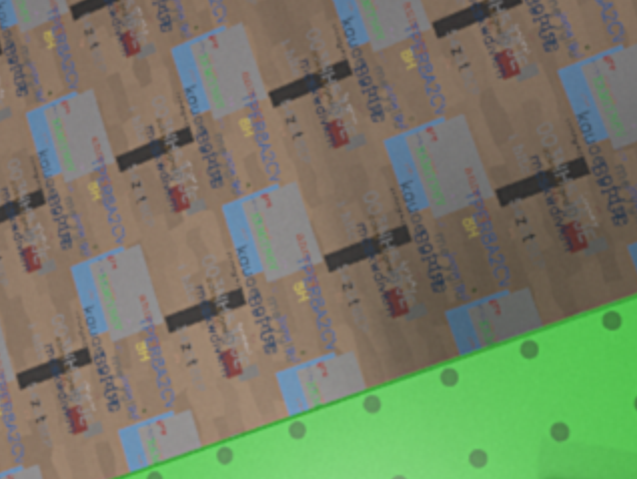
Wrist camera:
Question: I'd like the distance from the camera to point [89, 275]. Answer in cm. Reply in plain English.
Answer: The distance from the camera to point [89, 275] is 131.0 centimeters.

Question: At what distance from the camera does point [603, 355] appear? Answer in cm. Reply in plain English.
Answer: The camera is separated from point [603, 355] by 35.2 centimeters.

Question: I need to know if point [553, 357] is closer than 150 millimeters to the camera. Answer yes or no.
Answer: No.

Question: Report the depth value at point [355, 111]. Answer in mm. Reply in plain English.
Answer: From where the picture was taken, point [355, 111] is about 1221 millimeters away.

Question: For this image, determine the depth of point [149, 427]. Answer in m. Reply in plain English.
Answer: The distance from the camera to point [149, 427] is 1.255 meters.

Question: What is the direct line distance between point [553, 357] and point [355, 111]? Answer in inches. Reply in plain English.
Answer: The 3D distance between point [553, 357] and point [355, 111] comes to 35.3 inches.

